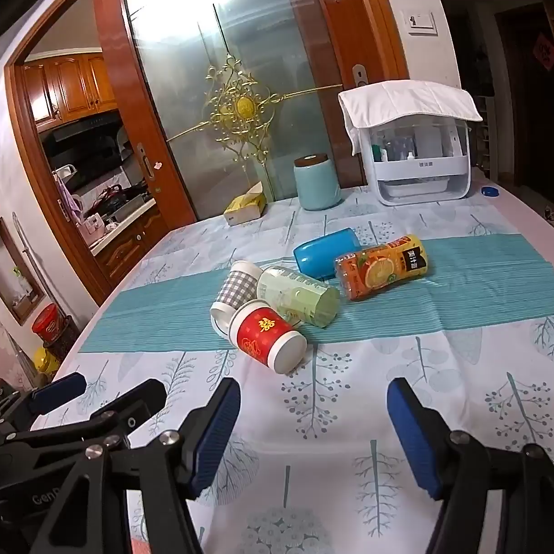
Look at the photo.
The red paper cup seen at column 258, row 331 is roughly 2.2 inches across.
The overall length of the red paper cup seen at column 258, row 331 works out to 3.8 inches.
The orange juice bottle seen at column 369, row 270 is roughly 2.2 inches across.
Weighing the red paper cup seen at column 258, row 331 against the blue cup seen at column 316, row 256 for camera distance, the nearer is the red paper cup.
